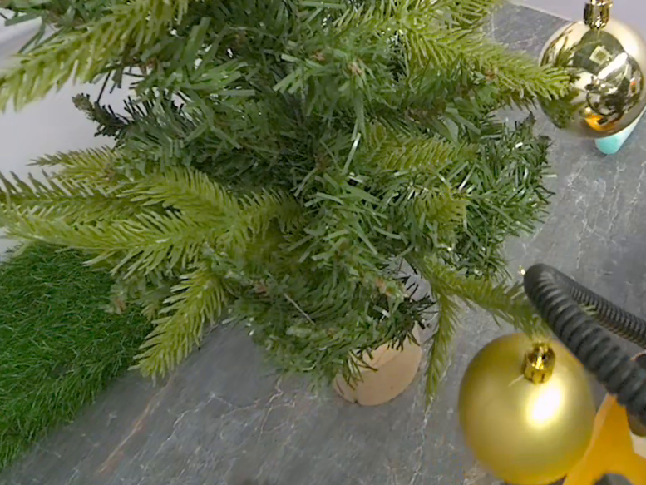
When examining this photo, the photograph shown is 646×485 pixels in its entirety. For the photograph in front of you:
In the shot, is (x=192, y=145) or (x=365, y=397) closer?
(x=192, y=145)

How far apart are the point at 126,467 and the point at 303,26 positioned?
1.149 ft

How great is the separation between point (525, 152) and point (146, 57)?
0.192 metres

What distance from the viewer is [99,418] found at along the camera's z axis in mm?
489

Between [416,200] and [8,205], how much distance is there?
0.520 feet

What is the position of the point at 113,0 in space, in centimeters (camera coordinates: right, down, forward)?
(-7.5, -8.4, 21.5)

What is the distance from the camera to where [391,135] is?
24.1 cm

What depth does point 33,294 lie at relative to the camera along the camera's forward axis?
53.4 cm

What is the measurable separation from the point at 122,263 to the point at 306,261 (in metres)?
0.075

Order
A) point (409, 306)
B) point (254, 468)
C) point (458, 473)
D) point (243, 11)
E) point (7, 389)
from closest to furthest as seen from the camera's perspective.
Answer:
point (243, 11) < point (409, 306) < point (458, 473) < point (254, 468) < point (7, 389)

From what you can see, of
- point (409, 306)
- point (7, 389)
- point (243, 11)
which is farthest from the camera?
point (7, 389)

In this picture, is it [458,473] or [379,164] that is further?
[458,473]

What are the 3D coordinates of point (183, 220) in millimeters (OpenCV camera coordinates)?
(-58, -10, 258)

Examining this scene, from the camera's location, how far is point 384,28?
0.821 feet

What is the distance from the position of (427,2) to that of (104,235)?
0.168 meters

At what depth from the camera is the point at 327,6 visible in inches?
9.34

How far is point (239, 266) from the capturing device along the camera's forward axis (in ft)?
0.853

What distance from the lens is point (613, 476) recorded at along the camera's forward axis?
0.090 meters

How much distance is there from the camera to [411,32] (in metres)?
0.249

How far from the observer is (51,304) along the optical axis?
0.522m

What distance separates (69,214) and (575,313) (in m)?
0.212

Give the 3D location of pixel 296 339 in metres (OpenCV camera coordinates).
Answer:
(-0.009, 0.037, 0.246)

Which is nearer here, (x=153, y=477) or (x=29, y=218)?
(x=29, y=218)
